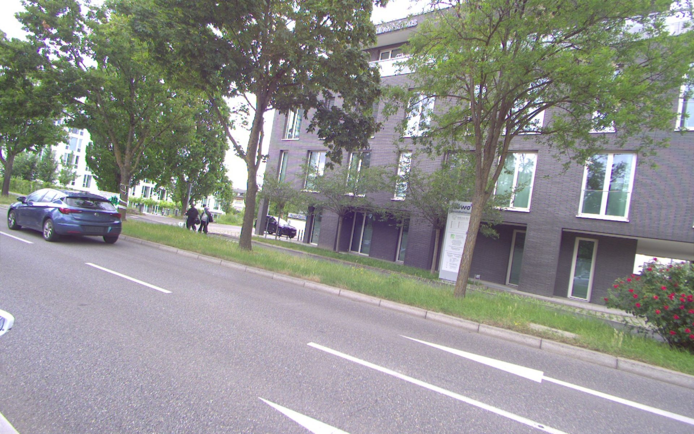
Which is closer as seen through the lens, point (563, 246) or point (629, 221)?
point (629, 221)

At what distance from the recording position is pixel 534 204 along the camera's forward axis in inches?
623

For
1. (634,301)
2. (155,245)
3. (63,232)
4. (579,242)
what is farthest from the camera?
(579,242)

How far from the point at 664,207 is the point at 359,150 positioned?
11688 millimetres

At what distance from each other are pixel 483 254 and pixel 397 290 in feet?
38.6

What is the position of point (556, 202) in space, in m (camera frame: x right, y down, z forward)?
(8.96, -1.02, 15.35)

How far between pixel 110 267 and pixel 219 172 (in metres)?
30.4

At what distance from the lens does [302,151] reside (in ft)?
80.5

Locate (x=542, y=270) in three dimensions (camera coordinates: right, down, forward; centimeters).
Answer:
(838, 181, 1541)

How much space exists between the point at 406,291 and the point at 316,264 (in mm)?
4151

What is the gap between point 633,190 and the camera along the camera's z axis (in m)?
14.1

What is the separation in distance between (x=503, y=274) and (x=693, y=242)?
696 cm

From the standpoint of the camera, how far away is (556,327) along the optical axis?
7087 millimetres

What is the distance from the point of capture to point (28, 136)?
2524 centimetres

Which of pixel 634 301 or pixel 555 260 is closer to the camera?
pixel 634 301

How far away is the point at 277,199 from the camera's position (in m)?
21.4

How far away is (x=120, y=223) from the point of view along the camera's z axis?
10.5 m

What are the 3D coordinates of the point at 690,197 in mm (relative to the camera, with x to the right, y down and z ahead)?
(12372, -1010, 12914)

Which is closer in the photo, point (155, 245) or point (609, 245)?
point (155, 245)

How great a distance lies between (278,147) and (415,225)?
45.5 ft

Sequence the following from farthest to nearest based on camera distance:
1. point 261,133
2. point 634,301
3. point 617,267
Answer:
1. point 617,267
2. point 261,133
3. point 634,301

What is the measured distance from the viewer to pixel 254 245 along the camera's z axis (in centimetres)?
1596

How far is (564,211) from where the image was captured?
595 inches
